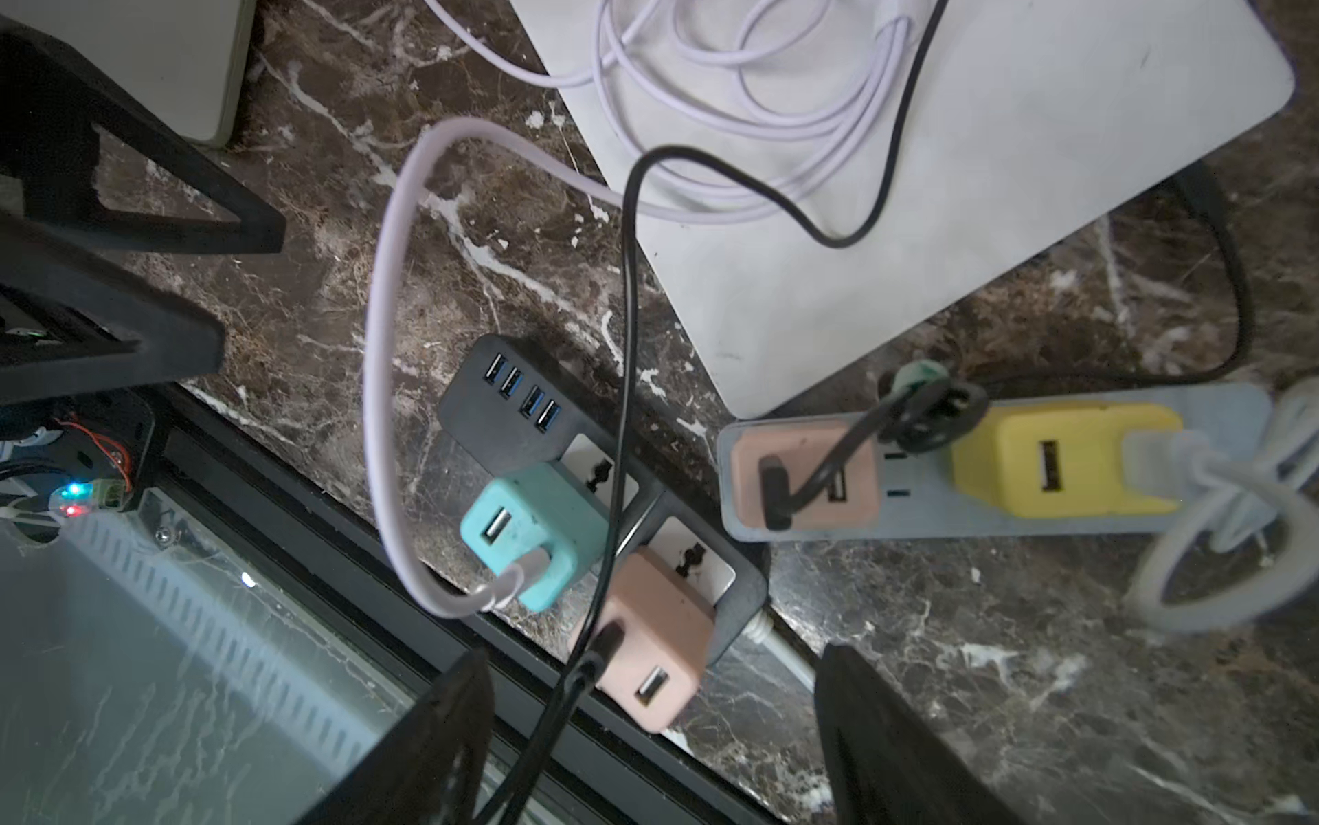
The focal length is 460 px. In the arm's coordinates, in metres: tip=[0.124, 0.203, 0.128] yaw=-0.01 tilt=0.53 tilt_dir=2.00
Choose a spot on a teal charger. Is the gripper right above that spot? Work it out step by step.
Teal charger: at (527, 528)
Going straight down, the gripper lands at: (714, 550)
Error right in the picture: about -0.055 m
Error up in the picture: about 0.014 m
Picture right, in the arm's axes = (cos(yaw), sin(yaw)) = (cos(-0.01), sin(-0.01)) = (1.000, -0.010)
Picture up, in the arm's axes = (-sin(yaw), cos(yaw)) = (0.010, 1.000)
Move = error right * picture right + error up * picture up = -0.055 * (1.000, -0.010) + 0.014 * (0.010, 1.000) = (-0.055, 0.015) m
Target = tip + move = (0.124, 0.203) + (-0.055, 0.015) = (0.069, 0.218) m
Length of the move = sqrt((-0.055)^2 + 0.015^2) = 0.057 m
Lined up (within 0.02 m)? 0.057 >= 0.02, so no
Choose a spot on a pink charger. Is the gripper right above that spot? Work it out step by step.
Pink charger: at (656, 636)
Going straight down, the gripper lands at: (714, 550)
Error right in the picture: about -0.012 m
Error up in the picture: about -0.013 m
Picture right, in the arm's axes = (cos(yaw), sin(yaw)) = (cos(-0.01), sin(-0.01)) = (1.000, -0.010)
Picture up, in the arm's axes = (-sin(yaw), cos(yaw)) = (0.010, 1.000)
Move = error right * picture right + error up * picture up = -0.012 * (1.000, -0.010) + (-0.013) * (0.010, 1.000) = (-0.012, -0.013) m
Target = tip + move = (0.124, 0.203) + (-0.012, -0.013) = (0.112, 0.190) m
Length of the move = sqrt((-0.012)^2 + (-0.013)^2) = 0.018 m
Lined up (within 0.02 m)? 0.018 < 0.02, so yes
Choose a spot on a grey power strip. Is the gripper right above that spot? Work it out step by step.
Grey power strip: at (921, 500)
Going straight down, the gripper lands at: (714, 550)
Error right in the picture: about 0.075 m
Error up in the picture: about 0.022 m
Picture right, in the arm's axes = (cos(yaw), sin(yaw)) = (cos(-0.01), sin(-0.01)) = (1.000, -0.010)
Picture up, in the arm's axes = (-sin(yaw), cos(yaw)) = (0.010, 1.000)
Move = error right * picture right + error up * picture up = 0.075 * (1.000, -0.010) + 0.022 * (0.010, 1.000) = (0.075, 0.021) m
Target = tip + move = (0.124, 0.203) + (0.075, 0.021) = (0.199, 0.224) m
Length of the move = sqrt(0.075^2 + 0.021^2) = 0.078 m
Lined up (within 0.02 m)? 0.078 >= 0.02, so no
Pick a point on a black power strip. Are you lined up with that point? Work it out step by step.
Black power strip: at (513, 407)
Going straight down, the gripper lands at: (714, 550)
Error right in the picture: about -0.088 m
Error up in the picture: about 0.052 m
Picture right, in the arm's axes = (cos(yaw), sin(yaw)) = (cos(-0.01), sin(-0.01)) = (1.000, -0.010)
Picture up, in the arm's axes = (-sin(yaw), cos(yaw)) = (0.010, 1.000)
Move = error right * picture right + error up * picture up = -0.088 * (1.000, -0.010) + 0.052 * (0.010, 1.000) = (-0.087, 0.053) m
Target = tip + move = (0.124, 0.203) + (-0.087, 0.053) = (0.037, 0.256) m
Length of the move = sqrt((-0.087)^2 + 0.053^2) = 0.102 m
Lined up (within 0.02 m)? 0.102 >= 0.02, so no
